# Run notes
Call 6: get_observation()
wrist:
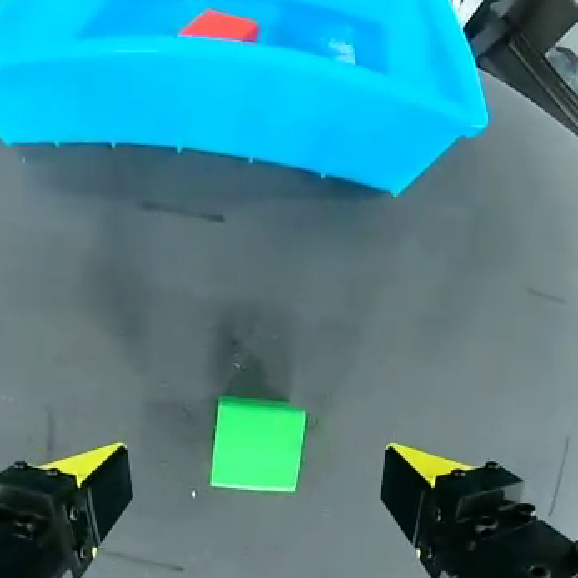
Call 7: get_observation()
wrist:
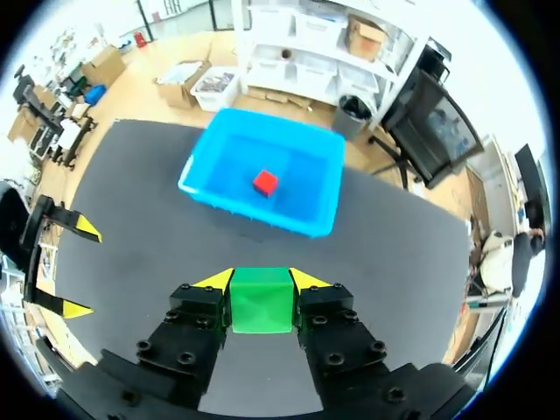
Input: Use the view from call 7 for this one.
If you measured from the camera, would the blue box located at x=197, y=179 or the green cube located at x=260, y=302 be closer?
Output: The blue box located at x=197, y=179 and the green cube located at x=260, y=302 differ in depth, and the closer of them is the green cube.
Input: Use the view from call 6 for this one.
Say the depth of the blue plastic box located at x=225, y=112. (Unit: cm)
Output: Relative to the camera, the blue plastic box located at x=225, y=112 sits at a depth of 11.6 cm.
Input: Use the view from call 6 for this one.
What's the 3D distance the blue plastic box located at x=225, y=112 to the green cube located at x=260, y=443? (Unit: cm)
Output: The real-world distance between the blue plastic box located at x=225, y=112 and the green cube located at x=260, y=443 is approximately 12.0 cm.
